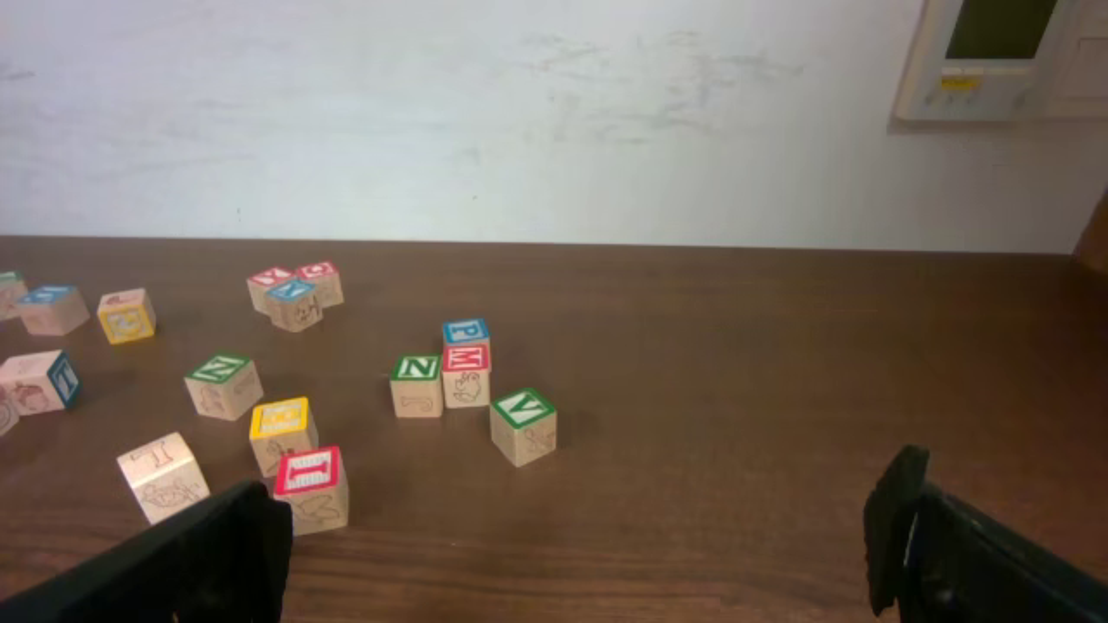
Operator: Does the width of the blue-lettered cube at [295, 308] exceed 0.09m?
Robot: no
Operator: will need to grip the ladybug-marked cube at [521, 414], how wide is it
In meters, please.
Robot: 0.042
Operator: Find the depth of the yellow cube at [125, 312]. In meters, please.
Robot: 0.440
